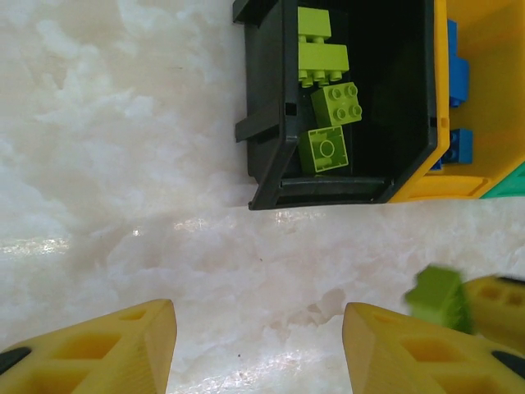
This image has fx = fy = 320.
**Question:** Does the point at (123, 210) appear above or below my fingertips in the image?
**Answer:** Above

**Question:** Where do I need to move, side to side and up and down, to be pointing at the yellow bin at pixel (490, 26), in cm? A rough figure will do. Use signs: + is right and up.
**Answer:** (20, 9)

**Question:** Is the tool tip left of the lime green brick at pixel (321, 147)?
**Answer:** Yes

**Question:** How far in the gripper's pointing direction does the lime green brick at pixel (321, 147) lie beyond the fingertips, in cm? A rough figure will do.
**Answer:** 18

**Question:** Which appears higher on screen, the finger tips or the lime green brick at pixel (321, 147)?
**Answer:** The lime green brick at pixel (321, 147)

